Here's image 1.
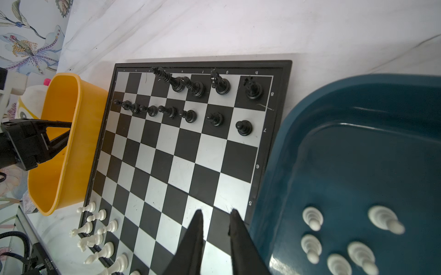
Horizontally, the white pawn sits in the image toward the right.
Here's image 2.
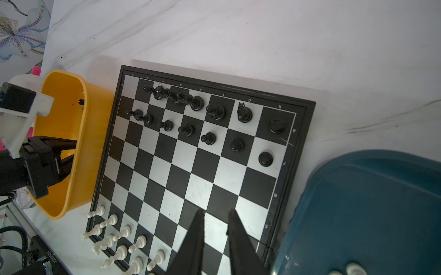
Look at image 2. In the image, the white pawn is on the left.
